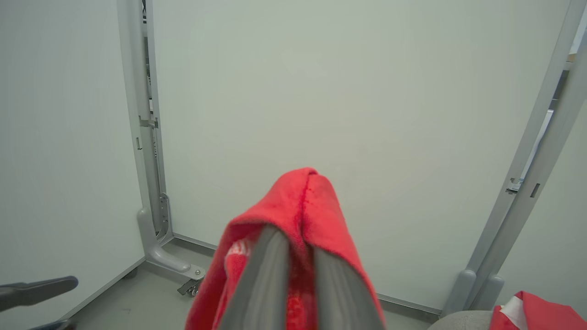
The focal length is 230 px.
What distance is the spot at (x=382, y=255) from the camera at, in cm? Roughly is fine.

63 centimeters

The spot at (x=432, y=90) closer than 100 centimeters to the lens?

Yes

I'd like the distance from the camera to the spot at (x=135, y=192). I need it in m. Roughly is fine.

0.64 meters

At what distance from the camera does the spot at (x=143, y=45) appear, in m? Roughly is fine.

0.57 meters

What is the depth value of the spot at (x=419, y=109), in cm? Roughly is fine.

51 centimeters

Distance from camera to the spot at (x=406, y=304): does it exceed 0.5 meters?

Yes

